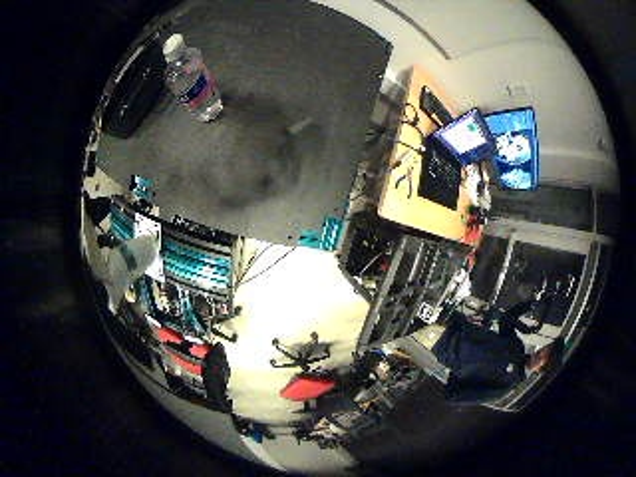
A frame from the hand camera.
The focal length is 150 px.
the spot at pixel (255, 326) rearward offset from the dark grey table @ (299, 90) (inches): 27.9
the spot at pixel (219, 110) distance from the spot at pixel (255, 305) (inches): 57.8
